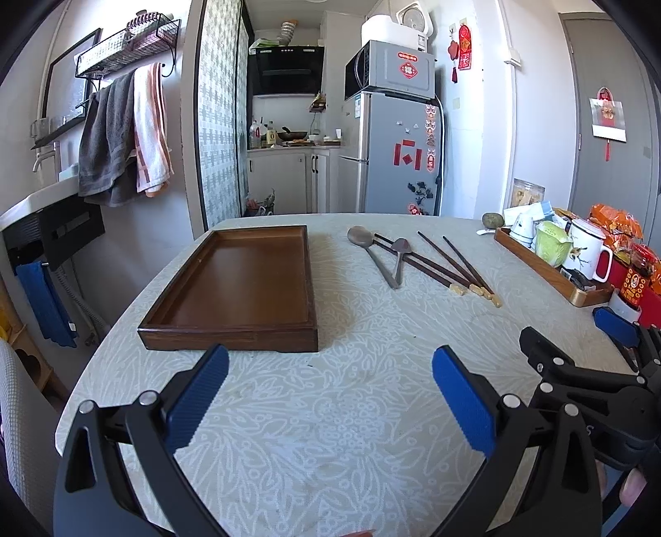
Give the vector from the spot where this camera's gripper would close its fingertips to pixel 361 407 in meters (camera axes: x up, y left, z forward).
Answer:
(-0.068, -0.026, 0.042)

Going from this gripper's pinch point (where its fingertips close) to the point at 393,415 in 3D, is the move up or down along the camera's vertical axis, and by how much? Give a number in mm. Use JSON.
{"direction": "down", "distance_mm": 72}

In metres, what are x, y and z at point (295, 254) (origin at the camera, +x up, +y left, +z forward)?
(0.029, 0.052, 0.393)

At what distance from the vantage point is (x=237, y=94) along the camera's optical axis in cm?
156.9

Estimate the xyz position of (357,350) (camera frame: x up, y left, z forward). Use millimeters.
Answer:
(-72, -28, 229)

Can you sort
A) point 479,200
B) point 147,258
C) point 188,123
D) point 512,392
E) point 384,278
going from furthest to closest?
point 479,200 > point 147,258 > point 188,123 > point 384,278 > point 512,392

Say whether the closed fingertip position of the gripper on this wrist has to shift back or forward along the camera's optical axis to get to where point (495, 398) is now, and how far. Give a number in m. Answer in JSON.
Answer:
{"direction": "back", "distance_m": 0.067}

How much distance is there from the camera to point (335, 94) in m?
1.875

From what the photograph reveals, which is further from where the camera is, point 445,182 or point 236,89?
point 236,89

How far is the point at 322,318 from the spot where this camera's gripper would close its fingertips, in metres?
0.141

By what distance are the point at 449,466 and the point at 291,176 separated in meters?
2.382

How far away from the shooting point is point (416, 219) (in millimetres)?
623

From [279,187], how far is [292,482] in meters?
2.372

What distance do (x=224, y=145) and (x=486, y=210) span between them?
151.3cm

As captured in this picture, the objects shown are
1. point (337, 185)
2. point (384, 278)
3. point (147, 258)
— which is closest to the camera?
point (384, 278)

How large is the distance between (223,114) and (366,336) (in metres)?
1.610

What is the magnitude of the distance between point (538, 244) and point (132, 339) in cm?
66.8

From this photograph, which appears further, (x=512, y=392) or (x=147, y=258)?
(x=147, y=258)

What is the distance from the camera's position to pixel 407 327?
0.256 meters

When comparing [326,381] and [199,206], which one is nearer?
[326,381]

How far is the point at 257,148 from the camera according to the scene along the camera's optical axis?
2072mm

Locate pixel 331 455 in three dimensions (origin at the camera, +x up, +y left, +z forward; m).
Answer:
(-0.122, -0.002, 0.138)

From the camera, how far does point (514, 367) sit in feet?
0.626

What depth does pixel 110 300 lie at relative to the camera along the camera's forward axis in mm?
834

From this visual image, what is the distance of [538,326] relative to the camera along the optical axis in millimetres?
238

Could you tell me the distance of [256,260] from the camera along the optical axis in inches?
14.65

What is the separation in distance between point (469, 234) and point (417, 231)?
14.3cm
